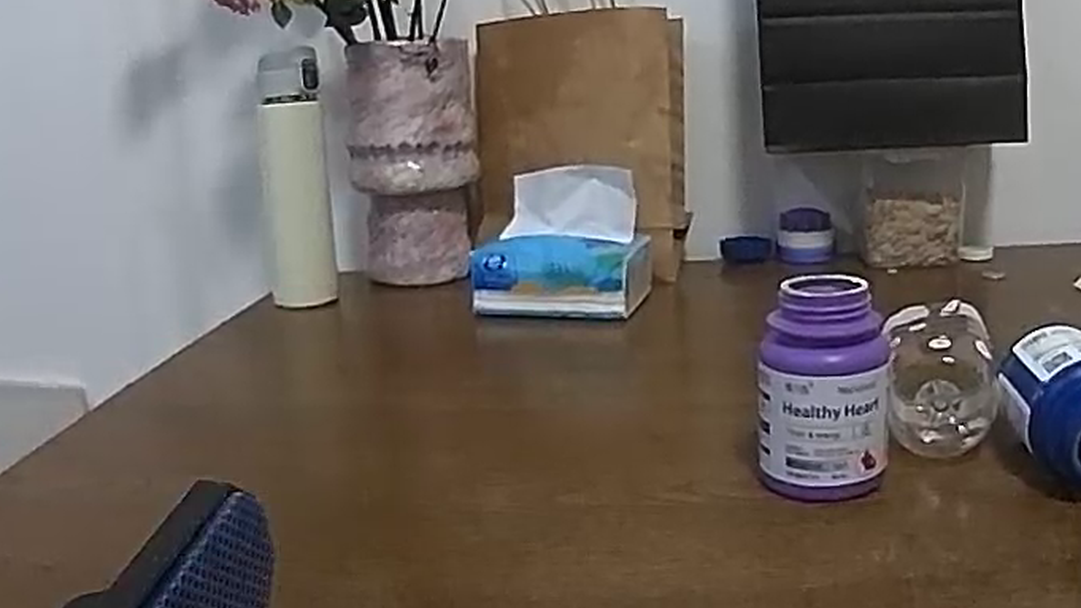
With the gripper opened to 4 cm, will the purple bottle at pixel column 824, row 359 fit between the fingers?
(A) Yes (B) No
B
